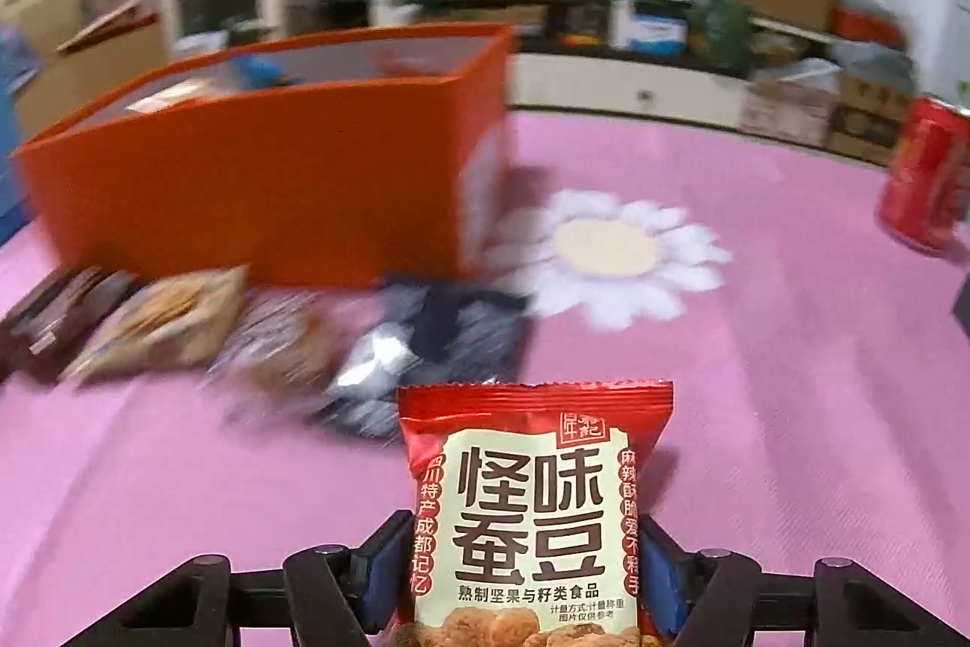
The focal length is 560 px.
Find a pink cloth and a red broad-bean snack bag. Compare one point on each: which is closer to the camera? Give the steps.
Pink cloth: at (839, 420), depth ~ 20.9 cm
Red broad-bean snack bag: at (524, 551), depth ~ 11.5 cm
Depths: 11.5 < 20.9
Answer: red broad-bean snack bag
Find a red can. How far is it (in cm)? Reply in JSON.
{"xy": [934, 174], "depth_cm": 28.9}
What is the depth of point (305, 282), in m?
0.254
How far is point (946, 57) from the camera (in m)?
1.050
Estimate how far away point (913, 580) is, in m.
0.156
